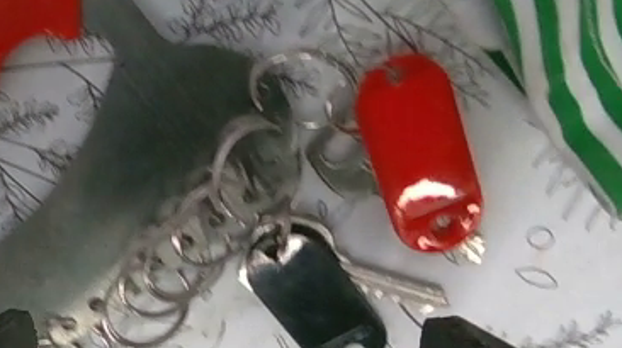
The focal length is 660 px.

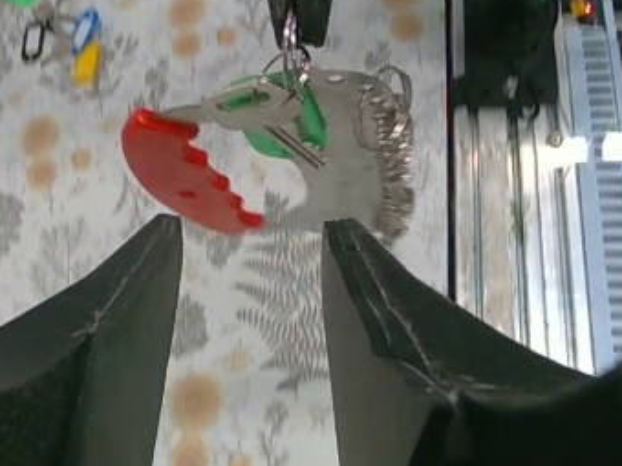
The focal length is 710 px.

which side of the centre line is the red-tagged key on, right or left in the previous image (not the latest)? Right
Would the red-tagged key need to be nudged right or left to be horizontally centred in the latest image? Right
